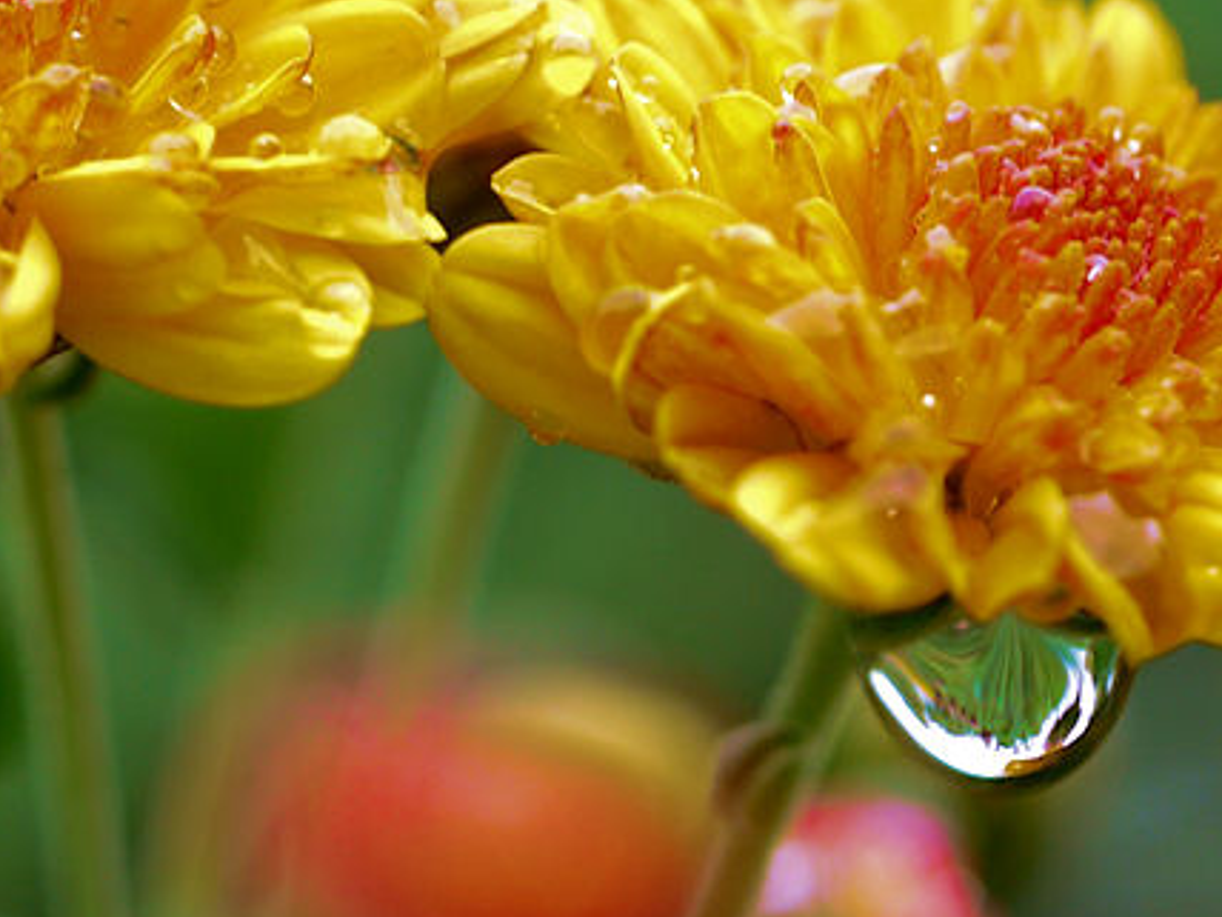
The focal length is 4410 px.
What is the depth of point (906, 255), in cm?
14.6
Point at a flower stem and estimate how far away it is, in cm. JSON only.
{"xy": [81, 809], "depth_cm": 16.5}
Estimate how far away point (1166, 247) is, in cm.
14.8
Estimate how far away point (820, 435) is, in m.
0.14
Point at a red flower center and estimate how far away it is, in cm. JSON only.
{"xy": [1074, 235], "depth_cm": 14.7}
